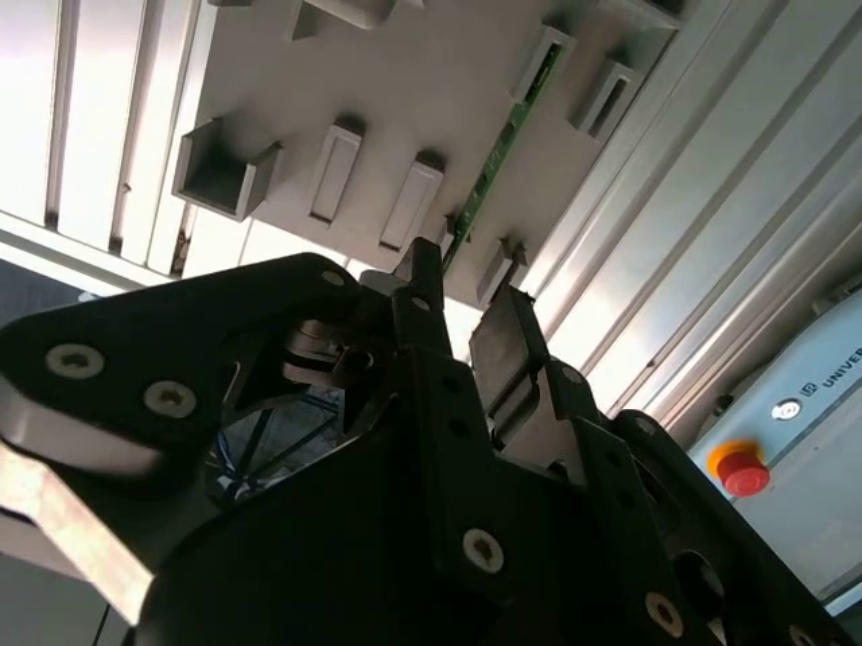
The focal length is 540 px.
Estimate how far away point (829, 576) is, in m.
0.433
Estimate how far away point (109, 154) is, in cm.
30.8
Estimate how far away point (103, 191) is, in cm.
32.0
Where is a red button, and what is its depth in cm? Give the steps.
Pixel: (744, 477)
Edge pixels: (724, 457), (760, 492)
Apparent size = √((760 − 724)² + (492 − 457)²) = 50 px
Actual size ≈ 3.0 cm
Depth = focal length × actual size / apparent size = 540 × 3.0 / 50 = 32.4 cm
